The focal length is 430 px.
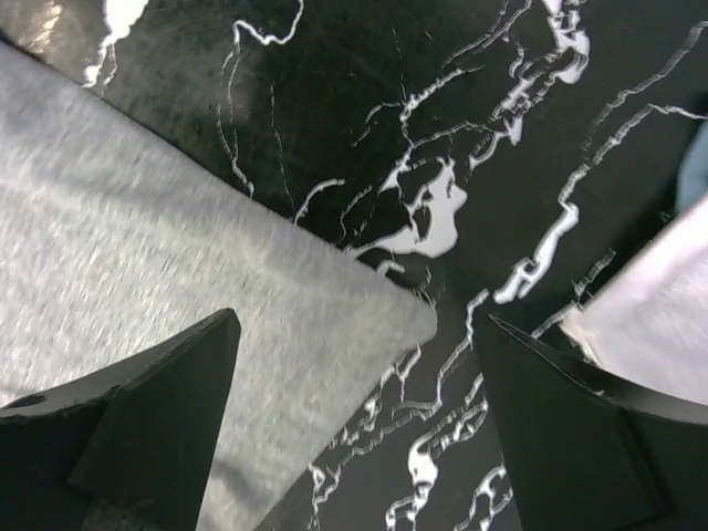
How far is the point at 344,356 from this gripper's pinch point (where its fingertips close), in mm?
51

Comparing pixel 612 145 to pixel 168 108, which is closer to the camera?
pixel 168 108

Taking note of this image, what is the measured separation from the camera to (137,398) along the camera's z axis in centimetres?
8.4

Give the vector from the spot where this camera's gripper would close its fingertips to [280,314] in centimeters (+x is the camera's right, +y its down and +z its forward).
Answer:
(-3.1, -0.1, 3.3)

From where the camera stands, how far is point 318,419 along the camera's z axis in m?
0.208

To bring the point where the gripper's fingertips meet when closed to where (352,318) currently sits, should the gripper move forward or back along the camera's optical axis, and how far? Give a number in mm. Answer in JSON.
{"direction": "forward", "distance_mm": 39}

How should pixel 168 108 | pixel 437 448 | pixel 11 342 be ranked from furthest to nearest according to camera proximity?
pixel 437 448 → pixel 11 342 → pixel 168 108

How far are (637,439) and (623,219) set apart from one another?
15.5 cm

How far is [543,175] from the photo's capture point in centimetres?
17.5

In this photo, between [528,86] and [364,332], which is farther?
[364,332]

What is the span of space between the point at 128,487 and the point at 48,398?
2.2 centimetres

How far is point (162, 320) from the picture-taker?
175mm

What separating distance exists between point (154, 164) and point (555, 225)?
6.32 inches

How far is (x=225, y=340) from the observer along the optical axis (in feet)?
0.448

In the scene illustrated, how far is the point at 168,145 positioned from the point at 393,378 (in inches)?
5.41

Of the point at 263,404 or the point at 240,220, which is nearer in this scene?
the point at 240,220

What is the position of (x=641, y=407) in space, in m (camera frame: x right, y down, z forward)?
(0.048, 0.023, 0.073)

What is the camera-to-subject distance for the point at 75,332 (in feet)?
0.562

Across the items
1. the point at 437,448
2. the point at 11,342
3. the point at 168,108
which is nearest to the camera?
the point at 168,108

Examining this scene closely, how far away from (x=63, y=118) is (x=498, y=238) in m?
0.166

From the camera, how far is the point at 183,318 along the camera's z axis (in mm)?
176

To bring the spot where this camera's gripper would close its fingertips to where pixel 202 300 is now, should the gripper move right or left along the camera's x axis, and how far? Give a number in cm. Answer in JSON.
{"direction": "left", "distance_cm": 6.1}

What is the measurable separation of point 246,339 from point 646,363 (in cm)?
16.5

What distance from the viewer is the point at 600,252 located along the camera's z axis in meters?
0.195

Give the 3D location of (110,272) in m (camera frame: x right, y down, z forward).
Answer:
(-0.095, 0.001, 0.164)

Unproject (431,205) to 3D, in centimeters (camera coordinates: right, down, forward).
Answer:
(2.9, -2.6, 17.3)

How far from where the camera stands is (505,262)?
0.620ft
